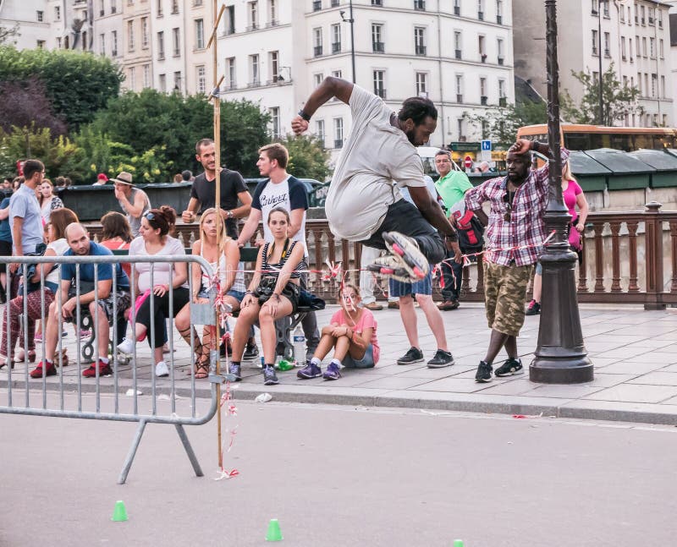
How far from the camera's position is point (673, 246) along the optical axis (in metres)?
14.4

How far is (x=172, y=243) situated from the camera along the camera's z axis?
10773 mm

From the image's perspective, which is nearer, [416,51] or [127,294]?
[127,294]

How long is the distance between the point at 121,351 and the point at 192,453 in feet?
7.59

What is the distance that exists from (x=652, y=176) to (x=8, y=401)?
27.7m

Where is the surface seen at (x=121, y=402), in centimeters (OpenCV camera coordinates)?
(-161, 95, 884)

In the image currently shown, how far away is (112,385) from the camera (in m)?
9.15

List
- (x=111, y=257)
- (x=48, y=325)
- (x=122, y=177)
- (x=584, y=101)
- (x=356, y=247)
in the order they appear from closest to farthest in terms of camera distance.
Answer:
(x=111, y=257) < (x=48, y=325) < (x=122, y=177) < (x=356, y=247) < (x=584, y=101)

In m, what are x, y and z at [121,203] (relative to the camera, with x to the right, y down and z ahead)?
(-2.55, -0.83, 14.05)

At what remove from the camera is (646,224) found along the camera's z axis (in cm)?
1436

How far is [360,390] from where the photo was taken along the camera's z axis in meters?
9.30

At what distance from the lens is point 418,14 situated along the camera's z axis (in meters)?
78.2

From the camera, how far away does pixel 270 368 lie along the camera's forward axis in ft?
32.4

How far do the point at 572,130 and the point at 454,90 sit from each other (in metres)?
33.8

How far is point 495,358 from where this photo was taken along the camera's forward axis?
10.1 metres

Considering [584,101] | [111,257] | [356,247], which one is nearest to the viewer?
[111,257]

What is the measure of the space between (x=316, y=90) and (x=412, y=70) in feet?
235

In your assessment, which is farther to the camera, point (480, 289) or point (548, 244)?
point (480, 289)

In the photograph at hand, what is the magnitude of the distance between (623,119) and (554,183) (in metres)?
64.8

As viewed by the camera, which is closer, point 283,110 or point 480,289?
point 480,289

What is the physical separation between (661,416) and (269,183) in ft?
15.1

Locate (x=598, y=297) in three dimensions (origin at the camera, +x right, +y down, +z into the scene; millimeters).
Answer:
(3305, 301, 15164)

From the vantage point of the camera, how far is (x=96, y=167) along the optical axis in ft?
145
